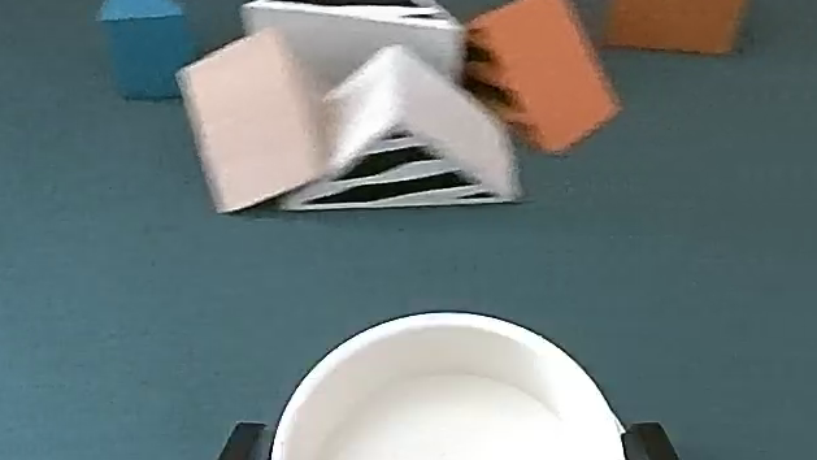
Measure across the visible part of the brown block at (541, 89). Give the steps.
Physical size ~ 4.1 cm
Endpoints: (502, 7), (568, 147)
Apparent size = sqrt((568 - 502)**2 + (147 - 7)**2) = 155 px
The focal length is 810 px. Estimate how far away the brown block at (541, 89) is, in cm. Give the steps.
Depth = focal length * physical size / apparent size = 810 * 4.1 / 155 = 21.4 cm
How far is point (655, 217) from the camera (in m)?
0.197
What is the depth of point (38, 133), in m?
0.211
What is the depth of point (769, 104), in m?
0.231
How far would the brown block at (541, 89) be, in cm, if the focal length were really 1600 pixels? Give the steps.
Depth = focal length * physical size / apparent size = 1600 * 4.1 / 155 = 42.3 cm
